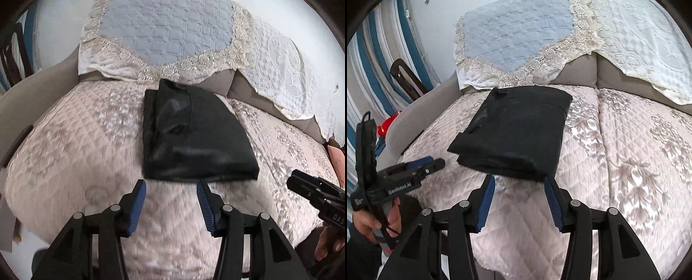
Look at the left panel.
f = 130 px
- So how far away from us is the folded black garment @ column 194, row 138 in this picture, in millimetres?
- approximately 182 mm
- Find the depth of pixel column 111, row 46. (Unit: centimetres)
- approximately 36.9 cm
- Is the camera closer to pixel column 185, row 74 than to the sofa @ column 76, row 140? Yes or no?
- no
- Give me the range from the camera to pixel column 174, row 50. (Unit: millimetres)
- approximately 389 mm
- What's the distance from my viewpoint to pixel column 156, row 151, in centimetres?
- approximately 15.7 cm
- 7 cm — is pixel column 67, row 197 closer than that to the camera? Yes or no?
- no
